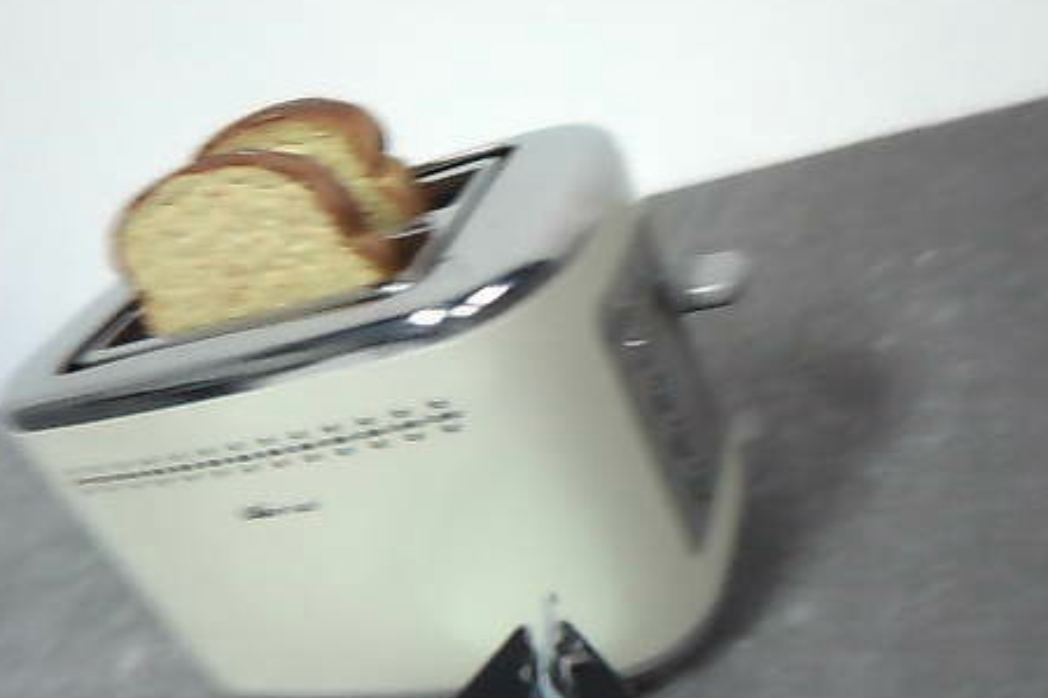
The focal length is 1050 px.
The physical width of the bread comes out to 5.2 centimeters.
The bread has a depth from the camera of 35.7 centimeters.
